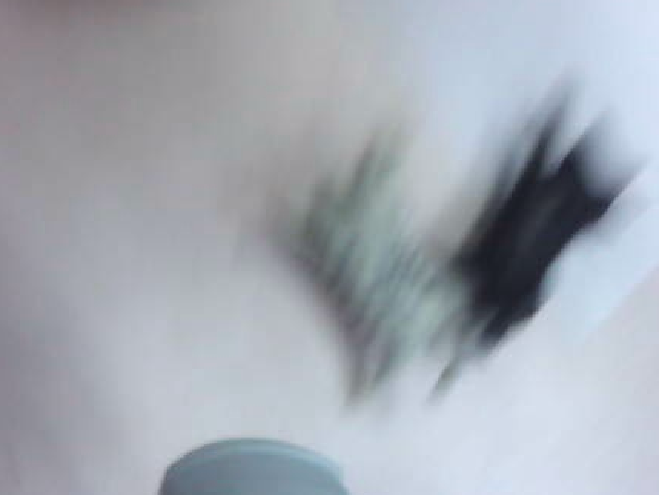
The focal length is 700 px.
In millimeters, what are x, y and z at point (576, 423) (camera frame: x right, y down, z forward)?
(69, 49, 198)

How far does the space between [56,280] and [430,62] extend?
0.342ft

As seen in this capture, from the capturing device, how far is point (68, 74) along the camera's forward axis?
5.84 inches

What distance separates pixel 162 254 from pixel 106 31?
0.050 metres

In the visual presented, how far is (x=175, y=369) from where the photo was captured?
0.522ft

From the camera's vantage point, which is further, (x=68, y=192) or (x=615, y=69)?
(x=615, y=69)

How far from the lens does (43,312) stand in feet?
0.488

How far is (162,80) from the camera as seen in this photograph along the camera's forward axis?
0.155 m

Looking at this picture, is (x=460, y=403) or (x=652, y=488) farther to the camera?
(x=652, y=488)

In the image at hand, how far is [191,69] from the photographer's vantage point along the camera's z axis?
0.157 meters

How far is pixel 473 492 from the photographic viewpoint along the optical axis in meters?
0.187

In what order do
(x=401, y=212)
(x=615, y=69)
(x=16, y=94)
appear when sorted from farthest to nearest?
(x=615, y=69) > (x=401, y=212) > (x=16, y=94)

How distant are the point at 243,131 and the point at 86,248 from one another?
4.4 centimetres

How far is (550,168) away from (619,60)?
3.7 centimetres

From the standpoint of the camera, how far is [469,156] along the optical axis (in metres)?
0.183

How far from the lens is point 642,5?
0.655 feet

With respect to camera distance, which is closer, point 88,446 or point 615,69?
point 88,446

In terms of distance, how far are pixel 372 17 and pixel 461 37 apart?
25 mm

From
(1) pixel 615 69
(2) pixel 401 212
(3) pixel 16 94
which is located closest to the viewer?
(3) pixel 16 94

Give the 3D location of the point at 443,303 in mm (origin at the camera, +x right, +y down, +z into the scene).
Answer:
(30, 15, 182)

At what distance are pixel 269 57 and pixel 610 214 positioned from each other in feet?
0.346

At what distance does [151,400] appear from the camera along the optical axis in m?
0.157

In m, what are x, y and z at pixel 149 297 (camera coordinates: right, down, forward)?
(-0.041, 0.011, 0.156)
